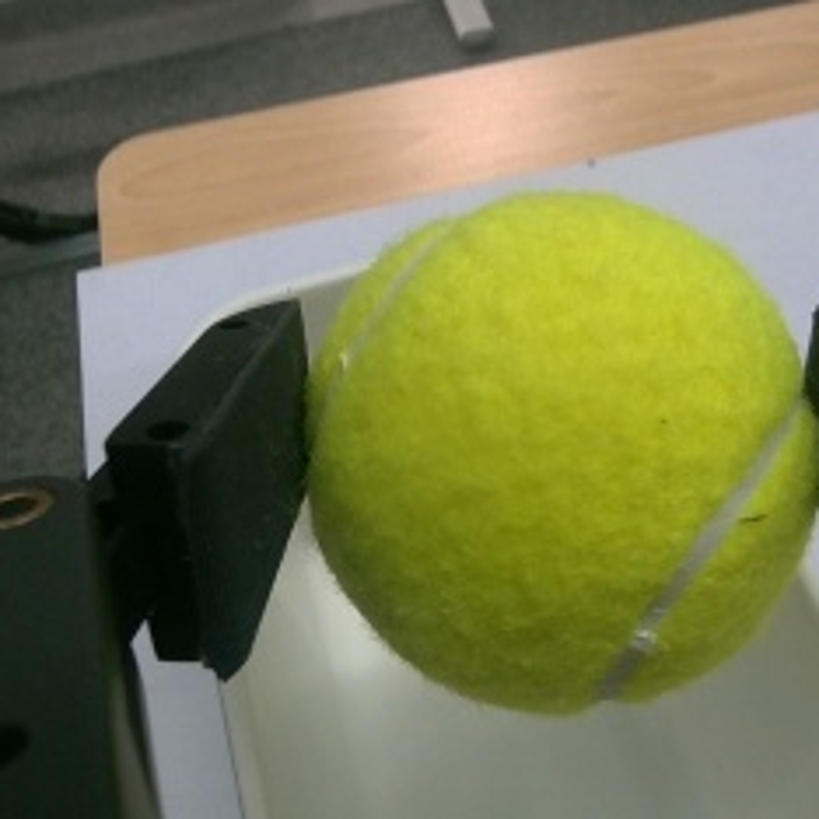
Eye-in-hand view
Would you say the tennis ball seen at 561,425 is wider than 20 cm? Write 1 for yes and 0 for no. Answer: 0
